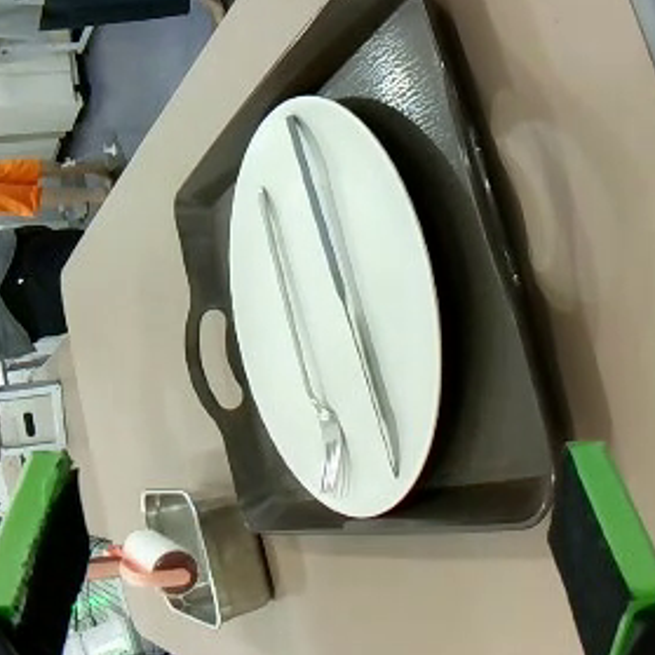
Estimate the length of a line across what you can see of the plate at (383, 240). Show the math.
True size ≈ 25.3 cm
Edge pixels: (300, 99), (369, 514)
Size in pixels = √((369 − 300)² + (514 − 99)²) = 421 px
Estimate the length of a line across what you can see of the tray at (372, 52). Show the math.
True size ≈ 29.5 cm
Edge pixels: (278, 61), (419, 531)
Size in pixels = √((419 − 278)² + (531 − 61)²) = 491 px
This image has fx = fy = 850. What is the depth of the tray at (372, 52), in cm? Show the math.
Distance from the camera = focal length × true size / size in pixels = 850 × 29.5 / 491 = 51.1 cm
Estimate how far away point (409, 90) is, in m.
0.448
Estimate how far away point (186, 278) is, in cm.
73.3
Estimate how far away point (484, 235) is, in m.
0.379
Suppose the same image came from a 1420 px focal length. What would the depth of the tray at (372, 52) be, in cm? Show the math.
Distance from the camera = focal length × true size / size in pixels = 1420 × 29.5 / 491 = 85.3 cm
